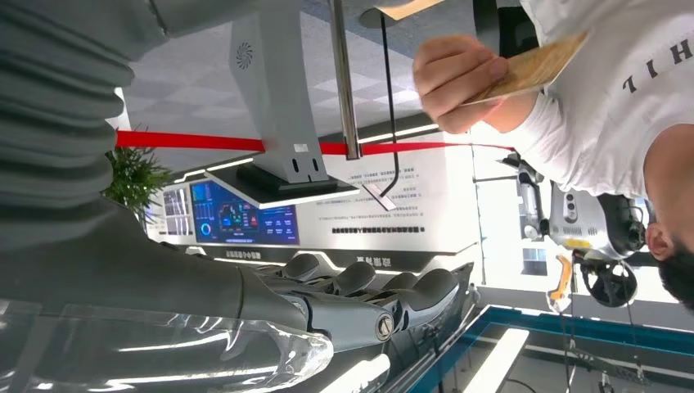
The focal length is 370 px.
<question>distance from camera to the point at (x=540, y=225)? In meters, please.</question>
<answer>It's about 1.890 m away.</answer>
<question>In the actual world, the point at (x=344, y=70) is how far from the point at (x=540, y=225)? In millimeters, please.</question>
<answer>My estimate is 1270 mm.</answer>
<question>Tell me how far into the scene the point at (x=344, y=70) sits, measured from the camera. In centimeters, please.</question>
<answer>It's roughly 166.9 cm from the lens.</answer>
